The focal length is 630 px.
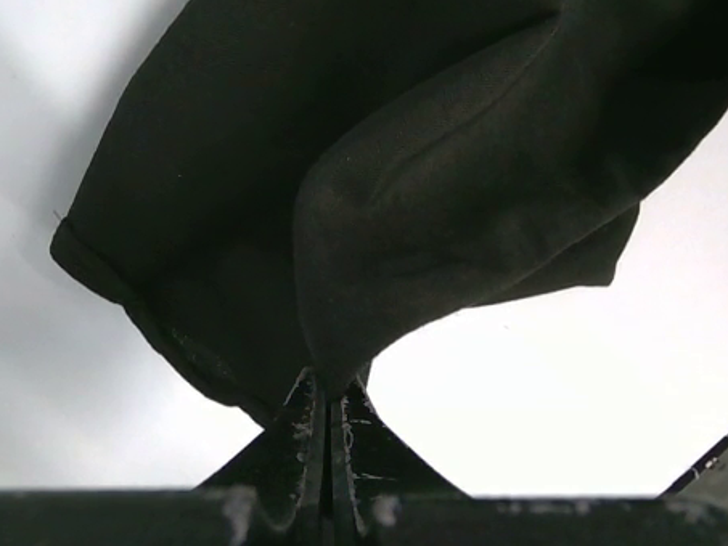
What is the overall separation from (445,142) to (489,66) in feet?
0.099

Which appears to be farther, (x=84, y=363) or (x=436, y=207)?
(x=436, y=207)

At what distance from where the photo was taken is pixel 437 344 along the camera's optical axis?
270 mm

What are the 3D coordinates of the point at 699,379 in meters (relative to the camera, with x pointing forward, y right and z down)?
(0.354, 0.187, 0.060)

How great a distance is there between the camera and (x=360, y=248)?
233 mm

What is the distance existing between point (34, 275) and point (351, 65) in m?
0.125

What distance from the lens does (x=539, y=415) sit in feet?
1.012

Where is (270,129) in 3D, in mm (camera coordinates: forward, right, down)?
(214, -32, -48)

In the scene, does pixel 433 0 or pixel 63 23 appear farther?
pixel 433 0

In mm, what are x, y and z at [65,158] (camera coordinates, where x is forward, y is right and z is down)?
(191, -92, -35)

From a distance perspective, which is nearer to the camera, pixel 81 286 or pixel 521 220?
pixel 81 286

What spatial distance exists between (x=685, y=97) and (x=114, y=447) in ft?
0.938

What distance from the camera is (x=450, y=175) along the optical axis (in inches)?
9.70

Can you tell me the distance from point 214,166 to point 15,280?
0.240 ft

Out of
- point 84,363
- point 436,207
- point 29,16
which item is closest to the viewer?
point 29,16

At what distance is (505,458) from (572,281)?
92 mm

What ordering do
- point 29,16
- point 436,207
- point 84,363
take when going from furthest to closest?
point 436,207 > point 84,363 > point 29,16

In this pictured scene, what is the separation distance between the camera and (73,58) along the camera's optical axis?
0.186 meters

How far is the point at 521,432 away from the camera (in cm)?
30.6

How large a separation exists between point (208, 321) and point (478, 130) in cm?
12.5

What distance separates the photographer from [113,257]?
0.206 m

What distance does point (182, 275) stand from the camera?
0.218m

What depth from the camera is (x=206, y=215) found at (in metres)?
0.215
